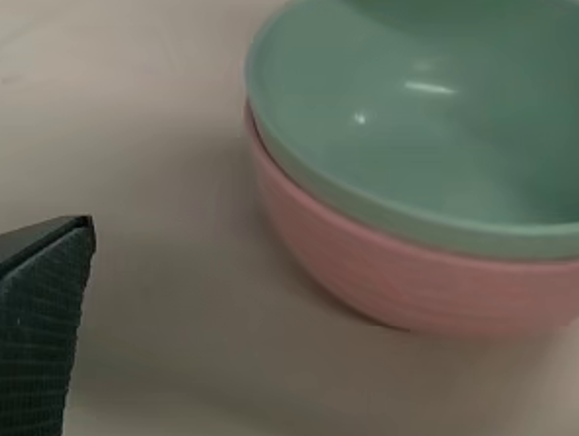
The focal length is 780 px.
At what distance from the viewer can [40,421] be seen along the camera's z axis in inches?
3.26

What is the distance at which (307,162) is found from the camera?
20.1 cm

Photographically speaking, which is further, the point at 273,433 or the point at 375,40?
the point at 375,40

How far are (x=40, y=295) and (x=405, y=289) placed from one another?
0.455 ft

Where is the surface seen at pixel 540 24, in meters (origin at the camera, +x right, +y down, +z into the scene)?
(0.093, -0.072, 0.284)

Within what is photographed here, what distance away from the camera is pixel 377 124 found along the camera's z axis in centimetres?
29.9

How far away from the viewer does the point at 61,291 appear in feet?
0.300

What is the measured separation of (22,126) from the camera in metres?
0.329

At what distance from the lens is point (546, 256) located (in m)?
0.191

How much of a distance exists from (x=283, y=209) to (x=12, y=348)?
5.86 inches

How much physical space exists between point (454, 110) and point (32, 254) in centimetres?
23.8

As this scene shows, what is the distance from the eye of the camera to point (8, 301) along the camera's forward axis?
75 mm

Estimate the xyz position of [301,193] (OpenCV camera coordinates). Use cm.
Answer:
(0.3, -0.7, 21.0)

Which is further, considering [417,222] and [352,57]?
[352,57]

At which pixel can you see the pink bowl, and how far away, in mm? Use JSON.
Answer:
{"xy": [385, 268], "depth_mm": 204}

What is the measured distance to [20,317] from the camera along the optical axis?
0.077 m

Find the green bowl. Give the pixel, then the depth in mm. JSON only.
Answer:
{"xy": [481, 99], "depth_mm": 298}
